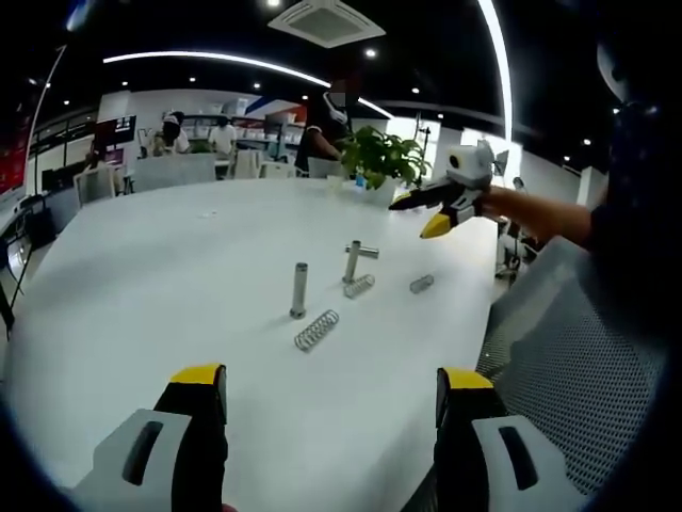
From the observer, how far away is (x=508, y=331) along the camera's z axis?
0.230 m

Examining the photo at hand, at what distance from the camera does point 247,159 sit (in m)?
2.513

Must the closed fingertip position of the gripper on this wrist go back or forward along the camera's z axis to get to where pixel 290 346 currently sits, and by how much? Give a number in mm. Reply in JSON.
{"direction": "forward", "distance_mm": 72}

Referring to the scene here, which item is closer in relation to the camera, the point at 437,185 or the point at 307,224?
the point at 437,185

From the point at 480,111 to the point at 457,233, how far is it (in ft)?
15.516

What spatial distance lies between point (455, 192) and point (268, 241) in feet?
1.094

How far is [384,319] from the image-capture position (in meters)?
0.243

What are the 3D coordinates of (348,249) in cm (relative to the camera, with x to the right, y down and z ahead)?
(2.2, -2.8, 40.0)

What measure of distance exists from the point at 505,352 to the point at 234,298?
1.065ft

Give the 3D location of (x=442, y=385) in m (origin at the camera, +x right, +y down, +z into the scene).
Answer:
(0.049, 0.055, 0.085)

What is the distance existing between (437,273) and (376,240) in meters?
0.154

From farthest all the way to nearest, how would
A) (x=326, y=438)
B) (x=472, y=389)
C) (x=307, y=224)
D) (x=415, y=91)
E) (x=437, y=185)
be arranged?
(x=415, y=91) > (x=307, y=224) > (x=437, y=185) > (x=326, y=438) > (x=472, y=389)

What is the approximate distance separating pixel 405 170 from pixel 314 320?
78.8cm

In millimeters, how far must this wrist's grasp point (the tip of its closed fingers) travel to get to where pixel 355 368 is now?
70

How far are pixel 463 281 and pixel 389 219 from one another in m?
0.367

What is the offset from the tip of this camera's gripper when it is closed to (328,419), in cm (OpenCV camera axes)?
(-0.9, 4.9, 1.5)

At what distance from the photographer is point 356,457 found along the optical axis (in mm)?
106

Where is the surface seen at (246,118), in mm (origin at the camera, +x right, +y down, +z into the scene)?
(-2067, -3342, 4091)

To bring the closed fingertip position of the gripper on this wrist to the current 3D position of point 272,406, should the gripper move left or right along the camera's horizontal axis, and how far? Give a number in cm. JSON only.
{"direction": "left", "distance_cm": 4.9}

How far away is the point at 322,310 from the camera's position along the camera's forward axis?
241 mm

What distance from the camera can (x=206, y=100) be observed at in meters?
3.332

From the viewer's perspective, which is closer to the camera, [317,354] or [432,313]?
[317,354]

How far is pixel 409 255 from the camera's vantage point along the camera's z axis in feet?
1.408

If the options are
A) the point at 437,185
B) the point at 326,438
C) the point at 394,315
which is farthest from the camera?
the point at 437,185

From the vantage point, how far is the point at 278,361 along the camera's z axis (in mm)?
171

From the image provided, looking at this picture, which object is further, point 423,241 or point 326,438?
point 423,241

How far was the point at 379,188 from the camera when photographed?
0.859m
